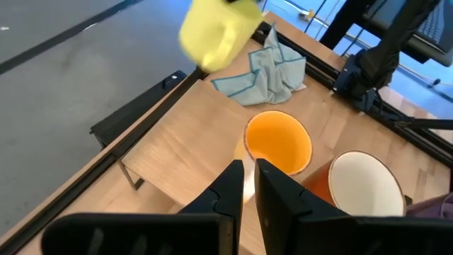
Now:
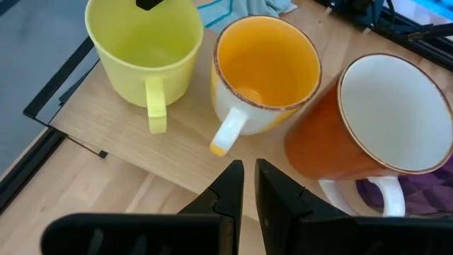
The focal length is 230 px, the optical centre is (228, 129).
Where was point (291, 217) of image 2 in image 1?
on the gripper
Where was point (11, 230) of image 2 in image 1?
hidden
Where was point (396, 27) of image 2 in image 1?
[384, 114]
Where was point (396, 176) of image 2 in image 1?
hidden
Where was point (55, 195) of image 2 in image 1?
hidden
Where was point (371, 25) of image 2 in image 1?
[365, 110]
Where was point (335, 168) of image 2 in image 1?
hidden
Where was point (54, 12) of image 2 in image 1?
[95, 50]
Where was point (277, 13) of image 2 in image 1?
[290, 90]
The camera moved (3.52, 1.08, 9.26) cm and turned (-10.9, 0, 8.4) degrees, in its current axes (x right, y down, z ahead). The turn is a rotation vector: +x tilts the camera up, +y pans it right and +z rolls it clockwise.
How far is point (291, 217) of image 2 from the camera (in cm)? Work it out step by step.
Match in image 1: it moves with the camera, so can't triangulate
Depth ≈ 6.0 cm
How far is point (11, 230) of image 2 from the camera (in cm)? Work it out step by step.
Match in image 1: hidden, so can't triangulate
Depth ≈ 31.6 cm
